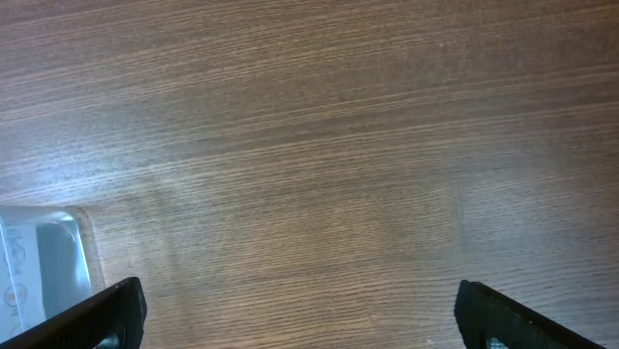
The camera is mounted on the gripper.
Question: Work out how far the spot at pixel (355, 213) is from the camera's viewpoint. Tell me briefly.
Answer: Looks like 24.6 centimetres.

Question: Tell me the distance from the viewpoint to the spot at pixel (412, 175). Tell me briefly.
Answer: Roughly 24.7 centimetres.

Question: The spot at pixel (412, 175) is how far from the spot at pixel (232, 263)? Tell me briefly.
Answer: About 15.2 centimetres apart.

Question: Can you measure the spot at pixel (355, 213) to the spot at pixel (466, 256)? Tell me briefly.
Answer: approx 8.9 centimetres

